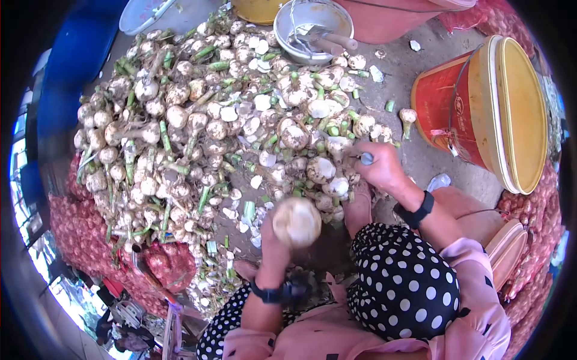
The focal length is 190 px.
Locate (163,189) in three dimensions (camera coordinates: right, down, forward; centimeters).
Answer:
(-31.7, 1.0, 37.5)

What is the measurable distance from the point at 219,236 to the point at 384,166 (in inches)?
25.07

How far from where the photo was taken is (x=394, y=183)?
27.6 centimetres

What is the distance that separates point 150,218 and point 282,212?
43.3 cm

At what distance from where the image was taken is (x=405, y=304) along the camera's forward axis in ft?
0.474

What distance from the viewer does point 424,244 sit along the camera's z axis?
0.214m

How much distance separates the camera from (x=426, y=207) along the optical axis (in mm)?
254

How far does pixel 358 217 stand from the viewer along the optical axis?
0.496 m

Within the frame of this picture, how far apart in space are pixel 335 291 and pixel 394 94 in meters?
0.564

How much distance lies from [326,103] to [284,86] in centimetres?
10.5

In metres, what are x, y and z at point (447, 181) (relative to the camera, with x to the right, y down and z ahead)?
(0.514, -0.012, 0.450)

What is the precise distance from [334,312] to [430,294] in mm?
256

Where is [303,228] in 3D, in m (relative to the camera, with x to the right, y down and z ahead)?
(0.013, 0.055, 0.226)

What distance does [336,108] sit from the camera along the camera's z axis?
1.323 feet

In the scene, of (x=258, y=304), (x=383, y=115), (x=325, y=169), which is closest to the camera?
(x=258, y=304)

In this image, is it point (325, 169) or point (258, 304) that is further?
point (325, 169)

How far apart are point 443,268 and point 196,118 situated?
49.7 centimetres

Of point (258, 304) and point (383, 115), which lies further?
point (383, 115)

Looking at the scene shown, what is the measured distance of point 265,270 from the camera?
0.924ft

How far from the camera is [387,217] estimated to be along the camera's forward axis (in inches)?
22.07

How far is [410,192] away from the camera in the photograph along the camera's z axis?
0.269 meters

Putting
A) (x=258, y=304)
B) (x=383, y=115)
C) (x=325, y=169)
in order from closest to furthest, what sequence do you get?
(x=258, y=304)
(x=325, y=169)
(x=383, y=115)
